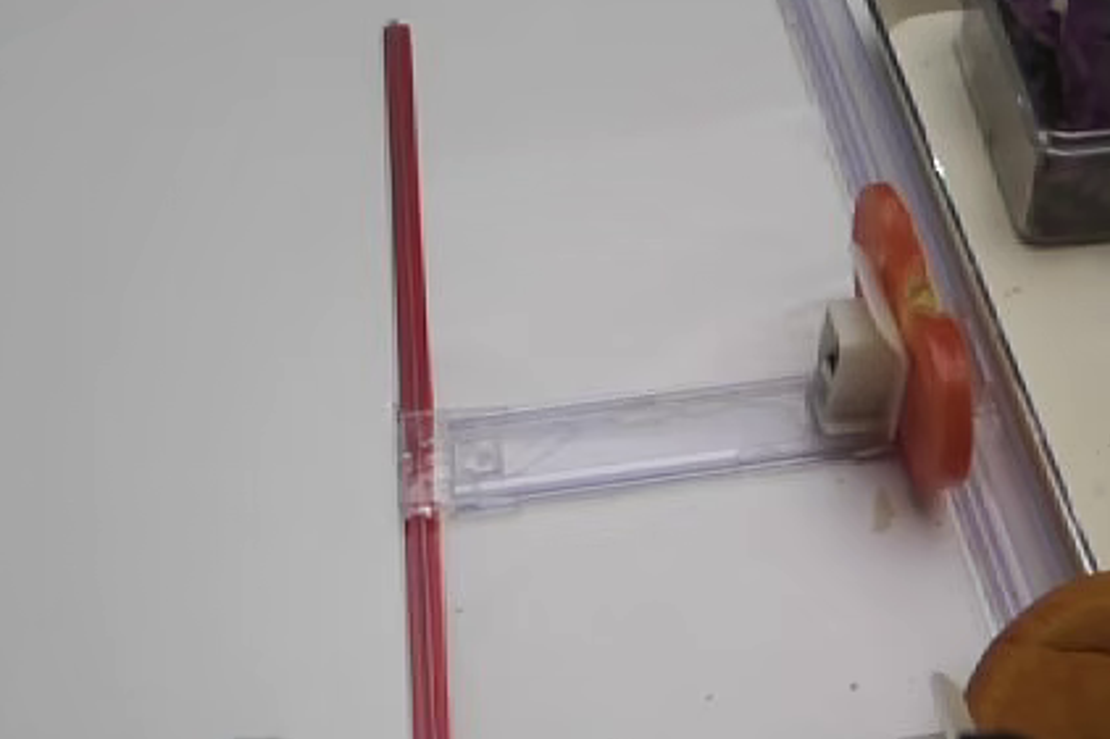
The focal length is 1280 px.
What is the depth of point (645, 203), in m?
0.469
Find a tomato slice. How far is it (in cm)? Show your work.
Location: (937, 414)
Endpoints: (933, 316), (933, 495)
Apparent size = 495 - 316 = 179 px
True size ~ 5.0 cm
Distance = focal length * true size / apparent size = 1280 * 5.0 / 179 = 35.8 cm
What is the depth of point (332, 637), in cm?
37.5
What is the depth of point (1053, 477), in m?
0.368
